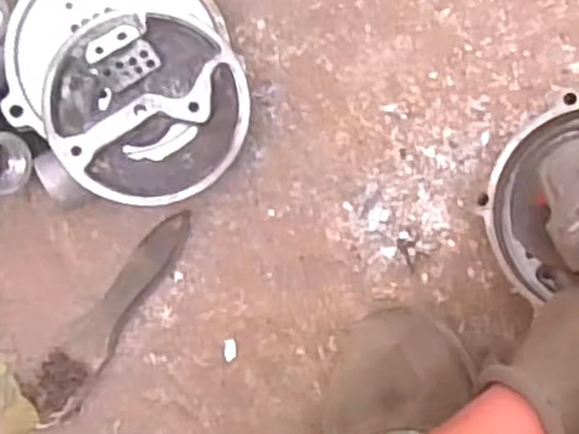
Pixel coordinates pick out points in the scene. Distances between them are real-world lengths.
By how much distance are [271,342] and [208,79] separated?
0.703 ft

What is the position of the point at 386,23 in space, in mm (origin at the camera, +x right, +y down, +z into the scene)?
(82, -163, 669)

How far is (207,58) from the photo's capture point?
0.624m

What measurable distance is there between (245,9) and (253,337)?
27.2cm

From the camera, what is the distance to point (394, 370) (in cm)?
58.3

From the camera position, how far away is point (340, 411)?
1.926 ft

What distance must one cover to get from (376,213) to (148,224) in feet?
0.611

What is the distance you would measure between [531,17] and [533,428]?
0.373 metres

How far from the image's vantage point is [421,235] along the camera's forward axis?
0.652 m

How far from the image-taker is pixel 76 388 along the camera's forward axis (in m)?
0.669

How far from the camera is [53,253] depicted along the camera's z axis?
2.286ft

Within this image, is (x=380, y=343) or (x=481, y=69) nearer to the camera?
(x=380, y=343)

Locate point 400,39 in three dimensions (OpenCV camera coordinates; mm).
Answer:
(94, -149, 667)

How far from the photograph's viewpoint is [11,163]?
0.642 m

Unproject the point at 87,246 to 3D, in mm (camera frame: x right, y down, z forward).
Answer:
(-164, 22, 693)

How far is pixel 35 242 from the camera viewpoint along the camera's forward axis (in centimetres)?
69.9

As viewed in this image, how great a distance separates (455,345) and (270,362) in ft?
0.503

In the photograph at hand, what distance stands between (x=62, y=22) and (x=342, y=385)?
1.112ft

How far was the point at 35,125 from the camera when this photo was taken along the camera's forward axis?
2.042ft
